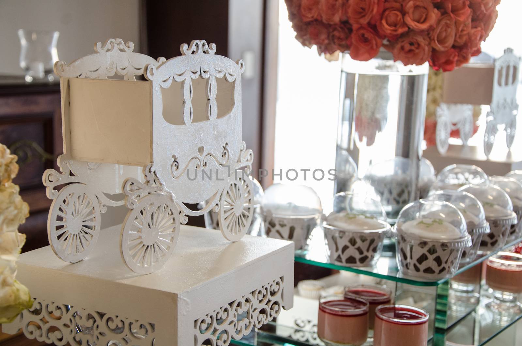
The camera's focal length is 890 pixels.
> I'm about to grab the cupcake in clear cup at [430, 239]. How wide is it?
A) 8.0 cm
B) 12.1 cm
A)
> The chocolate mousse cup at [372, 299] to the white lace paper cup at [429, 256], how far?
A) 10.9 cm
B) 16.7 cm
A)
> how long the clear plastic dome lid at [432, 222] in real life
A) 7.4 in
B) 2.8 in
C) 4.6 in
B)
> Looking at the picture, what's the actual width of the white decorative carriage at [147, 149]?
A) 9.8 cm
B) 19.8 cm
B)
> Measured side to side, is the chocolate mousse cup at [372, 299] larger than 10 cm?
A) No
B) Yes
A)
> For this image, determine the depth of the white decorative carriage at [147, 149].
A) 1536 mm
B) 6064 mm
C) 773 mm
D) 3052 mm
C)
